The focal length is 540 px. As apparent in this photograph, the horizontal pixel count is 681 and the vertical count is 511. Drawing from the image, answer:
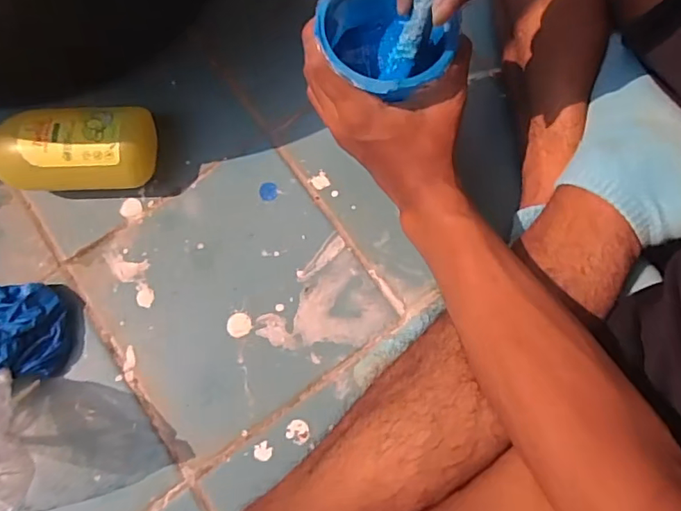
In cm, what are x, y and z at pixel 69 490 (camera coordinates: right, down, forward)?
(-20.0, 17.2, 42.8)

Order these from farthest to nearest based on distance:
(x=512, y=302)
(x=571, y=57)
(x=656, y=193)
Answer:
1. (x=571, y=57)
2. (x=656, y=193)
3. (x=512, y=302)

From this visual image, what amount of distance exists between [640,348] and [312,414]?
0.238 meters

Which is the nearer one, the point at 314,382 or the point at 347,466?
the point at 347,466

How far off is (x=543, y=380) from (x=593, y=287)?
0.354ft

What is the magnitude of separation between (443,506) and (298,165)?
29.1cm

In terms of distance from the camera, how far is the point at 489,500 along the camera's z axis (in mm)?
294

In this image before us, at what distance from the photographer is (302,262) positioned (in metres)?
0.458

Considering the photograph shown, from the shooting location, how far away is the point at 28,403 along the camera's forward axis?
44.0 centimetres

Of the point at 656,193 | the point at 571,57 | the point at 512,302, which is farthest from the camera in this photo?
the point at 571,57

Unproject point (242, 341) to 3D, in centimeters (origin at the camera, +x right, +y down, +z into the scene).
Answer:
(-7.8, 6.8, 44.7)

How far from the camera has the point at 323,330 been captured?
446 mm

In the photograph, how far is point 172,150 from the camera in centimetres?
47.8

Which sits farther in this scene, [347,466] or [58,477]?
[58,477]

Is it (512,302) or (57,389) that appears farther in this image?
(57,389)

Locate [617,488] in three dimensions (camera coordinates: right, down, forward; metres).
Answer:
(0.117, 0.097, 0.234)

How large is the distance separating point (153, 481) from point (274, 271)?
0.585 ft

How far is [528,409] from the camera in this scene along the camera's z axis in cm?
26.9

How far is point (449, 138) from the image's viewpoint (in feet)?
1.151

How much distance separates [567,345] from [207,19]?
428 mm

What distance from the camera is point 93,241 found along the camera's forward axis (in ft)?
1.530

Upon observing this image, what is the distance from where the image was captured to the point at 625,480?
0.766 feet

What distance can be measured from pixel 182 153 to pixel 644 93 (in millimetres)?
376
